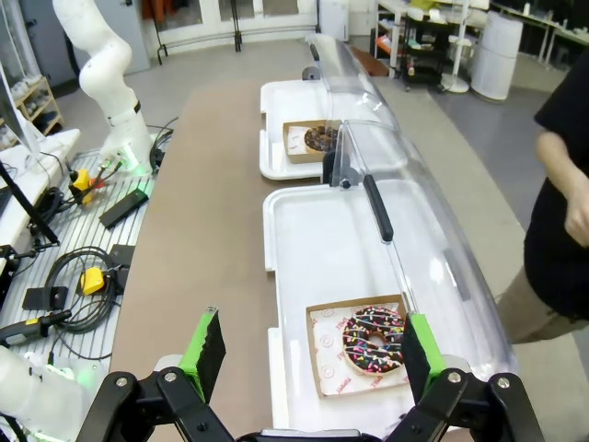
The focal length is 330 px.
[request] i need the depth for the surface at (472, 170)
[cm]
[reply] Approx. 202.7 centimetres
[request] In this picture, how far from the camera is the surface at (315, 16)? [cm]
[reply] Approx. 373.1 centimetres
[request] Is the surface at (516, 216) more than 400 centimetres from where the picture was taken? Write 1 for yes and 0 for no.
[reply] 0
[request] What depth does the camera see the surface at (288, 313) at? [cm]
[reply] Approx. 48.2 centimetres
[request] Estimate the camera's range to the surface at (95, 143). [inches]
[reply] Approx. 99.1 inches
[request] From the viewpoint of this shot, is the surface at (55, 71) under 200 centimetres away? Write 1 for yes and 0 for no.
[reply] 0
